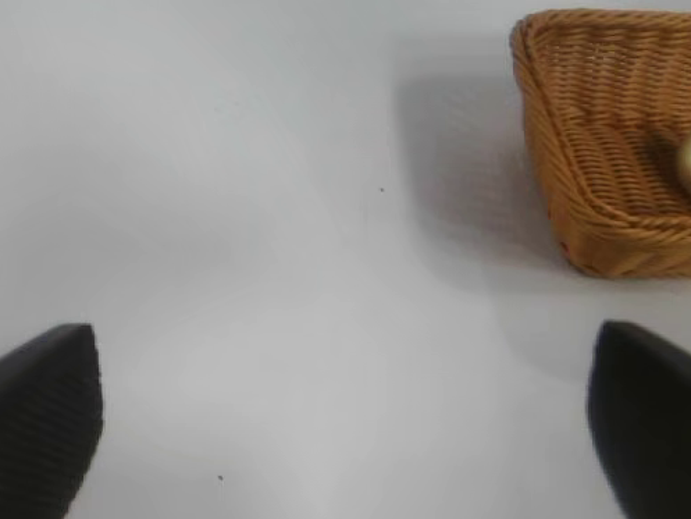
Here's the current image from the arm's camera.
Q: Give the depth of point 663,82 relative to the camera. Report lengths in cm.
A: Around 50.5 centimeters.
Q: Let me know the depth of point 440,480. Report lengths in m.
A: About 0.355 meters.
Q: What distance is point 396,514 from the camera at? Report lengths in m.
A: Approximately 0.344 meters.
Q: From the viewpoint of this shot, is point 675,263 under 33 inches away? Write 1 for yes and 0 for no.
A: 1
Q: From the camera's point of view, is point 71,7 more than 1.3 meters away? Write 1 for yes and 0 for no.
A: 0
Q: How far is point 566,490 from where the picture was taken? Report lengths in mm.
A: Approximately 356 millimeters.
